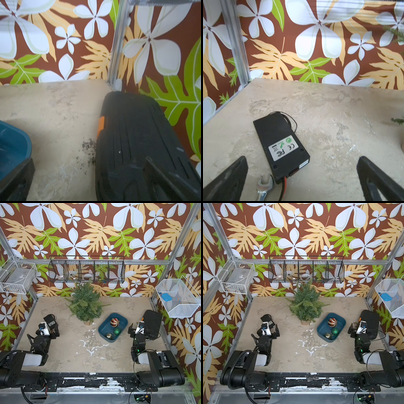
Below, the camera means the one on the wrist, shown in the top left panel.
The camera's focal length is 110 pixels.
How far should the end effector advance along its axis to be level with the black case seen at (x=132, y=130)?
about 0.098 meters
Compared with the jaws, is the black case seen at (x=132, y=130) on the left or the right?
right
